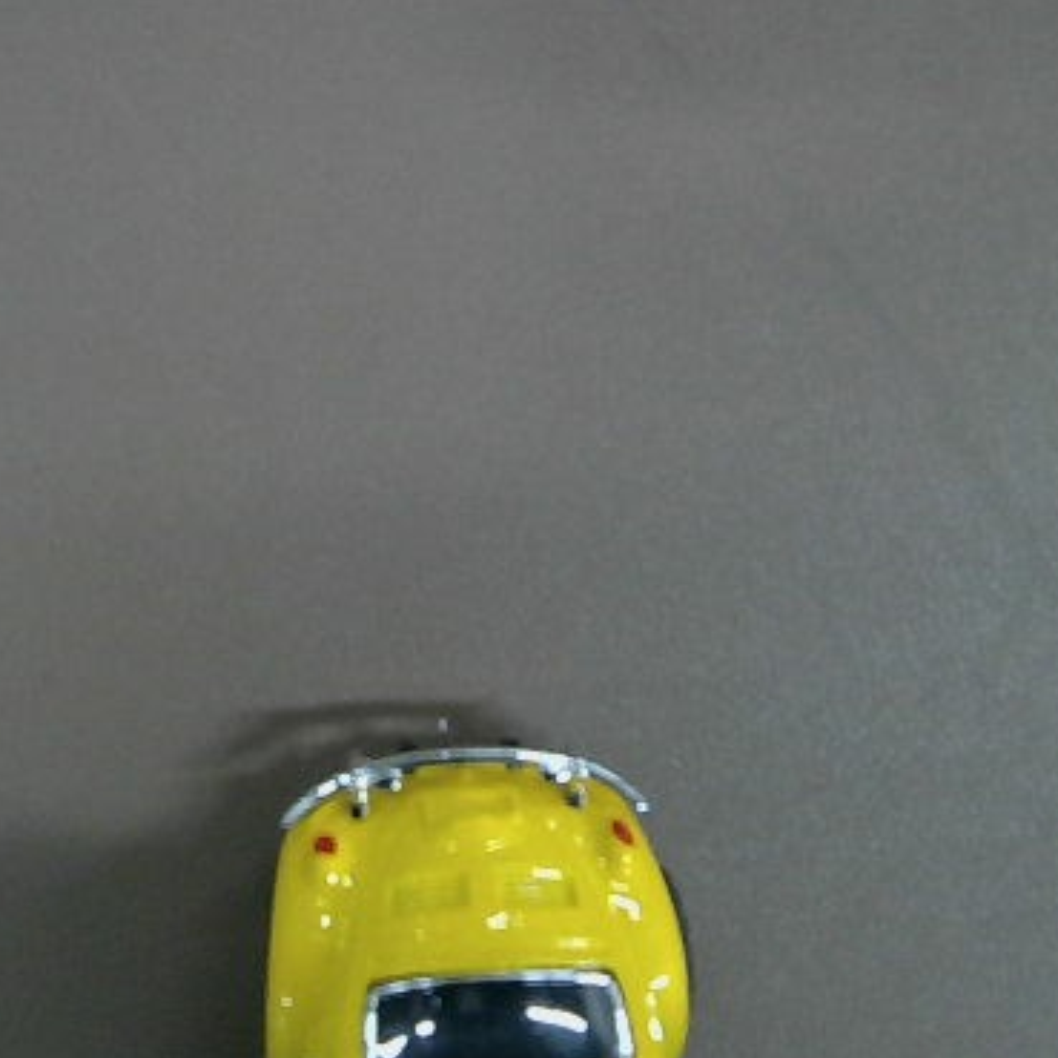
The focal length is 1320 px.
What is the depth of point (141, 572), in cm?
16.1
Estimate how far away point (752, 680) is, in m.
0.167
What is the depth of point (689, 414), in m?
0.164
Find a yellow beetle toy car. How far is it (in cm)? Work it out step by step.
Pixel: (477, 996)
Edges: (268, 973), (686, 973)
Size in the image = 686 - 268 = 418 px
True size ≈ 4.1 cm
Distance = focal length · true size / size in the image = 1320 · 4.1 / 418 = 12.9 cm
